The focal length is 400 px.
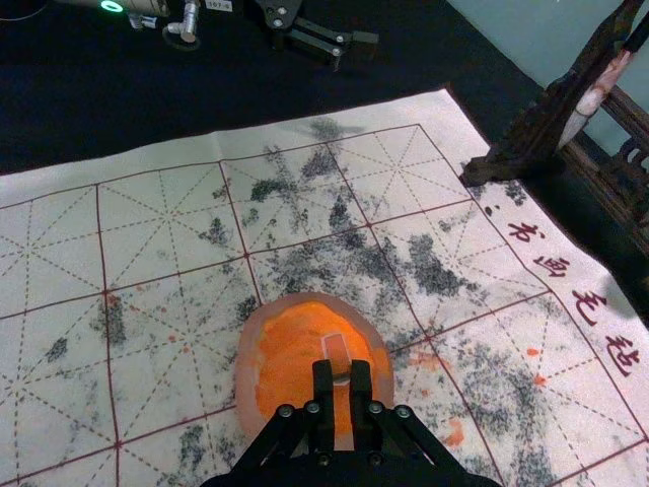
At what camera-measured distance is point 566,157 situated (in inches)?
11.70

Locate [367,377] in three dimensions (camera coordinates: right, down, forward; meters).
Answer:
(0.017, 0.050, 0.148)

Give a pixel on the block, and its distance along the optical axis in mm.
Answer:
(336, 349), 164 mm

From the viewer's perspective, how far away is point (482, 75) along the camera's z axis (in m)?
0.44

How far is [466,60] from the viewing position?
45.8 centimetres

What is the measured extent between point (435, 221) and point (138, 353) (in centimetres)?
23.6

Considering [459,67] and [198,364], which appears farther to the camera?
[459,67]

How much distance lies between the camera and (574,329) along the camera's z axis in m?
0.27

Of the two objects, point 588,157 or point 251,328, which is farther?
point 588,157

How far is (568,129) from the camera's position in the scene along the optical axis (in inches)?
11.03

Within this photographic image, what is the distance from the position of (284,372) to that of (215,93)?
0.945ft

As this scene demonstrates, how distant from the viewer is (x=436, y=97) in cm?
41.2

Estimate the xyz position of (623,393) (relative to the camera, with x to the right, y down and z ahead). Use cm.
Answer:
(18.9, 9.4, 24.9)

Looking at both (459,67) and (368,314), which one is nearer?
(368,314)

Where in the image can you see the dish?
[247, 381]

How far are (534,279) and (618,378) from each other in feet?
0.26

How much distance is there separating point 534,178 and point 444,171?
8.2 cm

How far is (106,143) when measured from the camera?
0.35 meters

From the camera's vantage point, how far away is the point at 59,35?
1.417 ft
